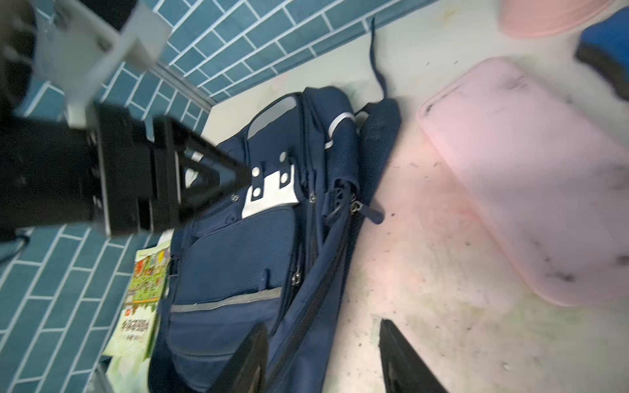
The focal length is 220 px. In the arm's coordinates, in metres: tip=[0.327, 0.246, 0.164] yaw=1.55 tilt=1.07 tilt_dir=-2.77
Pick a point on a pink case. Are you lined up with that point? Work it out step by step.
Pink case: pixel (538, 165)
Where the gripper would land if it went straight down: (411, 330)
Gap right in the picture ≈ 0.122 m
Gap up in the picture ≈ 0.103 m
Picture right, in the arm's axes = (cos(yaw), sin(yaw)) = (cos(1.55), sin(1.55)) = (0.021, 1.000)
Picture up, in the arm's axes = (-sin(yaw), cos(yaw)) = (-1.000, 0.021)
Move = gap right × picture right + gap up × picture up = 0.122 × (0.021, 1.000) + 0.103 × (-1.000, 0.021) = (-0.100, 0.124) m
Target = tip + move = (0.327, 0.246) + (-0.100, 0.124) = (0.227, 0.370) m
Distance to move = √((-0.100)² + 0.124²) = 0.159 m
Lined up (within 0.02 m)? 0.159 ≥ 0.02, so no
